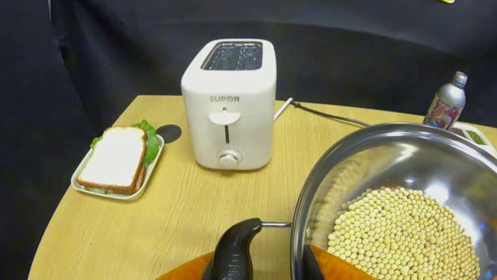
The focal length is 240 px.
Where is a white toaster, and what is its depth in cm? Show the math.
Location: (229, 104)
Opposite edges: (184, 104), (275, 104)
Size in pixels = 275 − 184 = 91 px
Physical size ≈ 11.0 cm
Distance = focal length × physical size / size in pixels = 240 × 11.0 / 91 = 29.0 cm
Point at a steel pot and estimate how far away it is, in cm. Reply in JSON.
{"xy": [431, 168], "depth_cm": 21.4}
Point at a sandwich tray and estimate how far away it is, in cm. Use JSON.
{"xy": [140, 190], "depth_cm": 29.4}
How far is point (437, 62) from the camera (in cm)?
50.7
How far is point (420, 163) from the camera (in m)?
0.216
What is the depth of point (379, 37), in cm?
48.5
